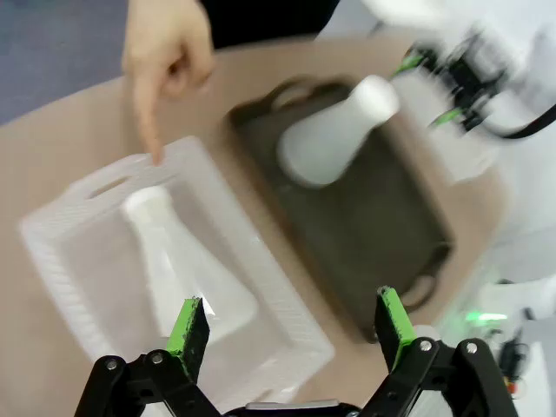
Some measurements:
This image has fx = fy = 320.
(1) The spot at pixel (330, 41): more than 120cm from the lens or not?
Solution: no
(2) Measure the straight-line distance from the spot at pixel (148, 369) to the spot at pixel (330, 41). Use cm.
Solution: 66.8cm
(3) Tell me the distance from the viewpoint to the spot at pixel (540, 266). Use cm.
Solution: 137.7cm
